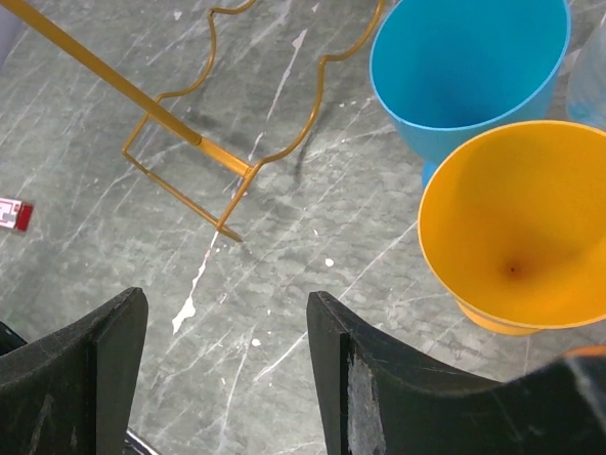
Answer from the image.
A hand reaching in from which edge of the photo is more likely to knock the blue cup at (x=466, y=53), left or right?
Right.
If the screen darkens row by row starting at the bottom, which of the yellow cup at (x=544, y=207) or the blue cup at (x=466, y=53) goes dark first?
The yellow cup.
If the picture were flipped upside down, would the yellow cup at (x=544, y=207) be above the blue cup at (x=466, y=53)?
Yes.
